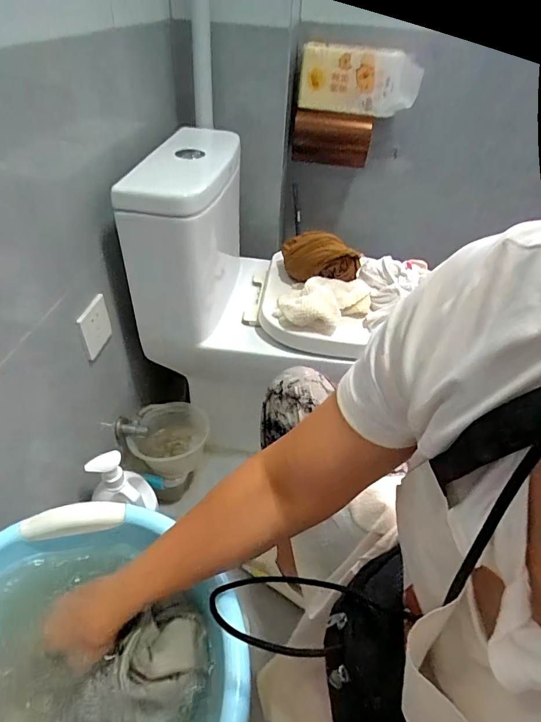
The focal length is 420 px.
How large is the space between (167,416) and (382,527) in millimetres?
608

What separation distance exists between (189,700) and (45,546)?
236mm

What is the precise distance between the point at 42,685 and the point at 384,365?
1.483 feet

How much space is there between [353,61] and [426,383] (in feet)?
3.62

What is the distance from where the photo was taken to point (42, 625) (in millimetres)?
444

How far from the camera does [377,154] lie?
1210 millimetres

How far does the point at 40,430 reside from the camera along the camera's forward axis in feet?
2.43

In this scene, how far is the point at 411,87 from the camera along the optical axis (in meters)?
1.07

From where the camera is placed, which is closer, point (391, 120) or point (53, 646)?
point (53, 646)

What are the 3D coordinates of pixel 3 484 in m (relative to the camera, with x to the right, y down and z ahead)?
(-0.457, 0.210, 0.721)

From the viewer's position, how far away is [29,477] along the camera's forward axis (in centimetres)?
76.0

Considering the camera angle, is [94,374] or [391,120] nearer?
[94,374]

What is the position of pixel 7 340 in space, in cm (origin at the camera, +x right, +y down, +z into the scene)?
(-44.2, -3.4, 70.8)

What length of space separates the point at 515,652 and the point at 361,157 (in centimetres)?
122.9

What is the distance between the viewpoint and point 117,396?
86.5 cm

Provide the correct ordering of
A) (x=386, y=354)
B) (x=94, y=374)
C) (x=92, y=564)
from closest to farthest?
(x=386, y=354), (x=92, y=564), (x=94, y=374)

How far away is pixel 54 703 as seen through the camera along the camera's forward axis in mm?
403

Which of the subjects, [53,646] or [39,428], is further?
[39,428]

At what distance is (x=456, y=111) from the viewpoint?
121.0cm

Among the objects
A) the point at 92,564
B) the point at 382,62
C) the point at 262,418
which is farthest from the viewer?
the point at 382,62

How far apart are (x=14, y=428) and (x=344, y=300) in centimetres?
63.4

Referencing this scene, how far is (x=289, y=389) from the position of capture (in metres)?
0.63

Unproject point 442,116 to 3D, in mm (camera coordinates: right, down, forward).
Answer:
(489, -695, 1201)
